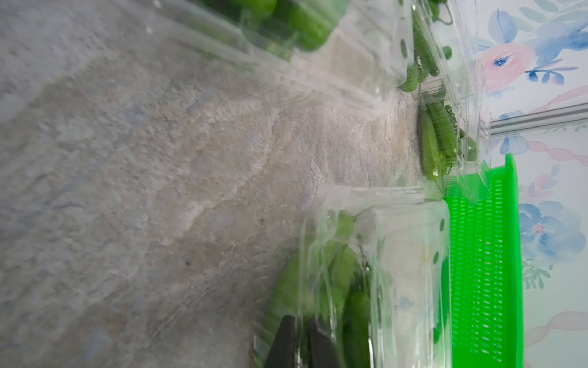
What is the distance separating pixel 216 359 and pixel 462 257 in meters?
0.389

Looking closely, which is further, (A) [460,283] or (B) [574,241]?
(B) [574,241]

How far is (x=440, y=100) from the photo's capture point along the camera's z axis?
0.298 metres

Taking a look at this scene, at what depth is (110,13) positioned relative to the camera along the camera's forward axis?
92 millimetres

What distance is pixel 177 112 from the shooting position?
10.7cm

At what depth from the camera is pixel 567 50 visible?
450 millimetres

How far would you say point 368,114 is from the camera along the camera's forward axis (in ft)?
0.759

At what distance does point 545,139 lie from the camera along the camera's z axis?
0.613 metres

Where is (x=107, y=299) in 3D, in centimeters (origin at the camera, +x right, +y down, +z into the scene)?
(-6.8, 4.0, 8.6)

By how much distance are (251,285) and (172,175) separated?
6.7cm

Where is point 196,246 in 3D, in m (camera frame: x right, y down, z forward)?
(-0.045, 0.027, 0.109)

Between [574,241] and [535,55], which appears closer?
[535,55]

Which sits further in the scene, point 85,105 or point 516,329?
point 516,329

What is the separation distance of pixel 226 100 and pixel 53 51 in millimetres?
61

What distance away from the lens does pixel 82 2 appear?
0.286 feet

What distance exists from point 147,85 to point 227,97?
0.036 meters

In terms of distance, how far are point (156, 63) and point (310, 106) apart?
0.319ft

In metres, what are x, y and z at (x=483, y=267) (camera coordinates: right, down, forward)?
(0.275, 0.114, 0.325)

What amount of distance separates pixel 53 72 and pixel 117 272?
0.221ft

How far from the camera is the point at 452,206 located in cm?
40.1

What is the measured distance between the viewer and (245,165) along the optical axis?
0.130 meters

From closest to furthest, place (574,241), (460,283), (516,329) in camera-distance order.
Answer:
(516,329) → (460,283) → (574,241)

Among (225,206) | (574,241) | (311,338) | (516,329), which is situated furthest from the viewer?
(574,241)
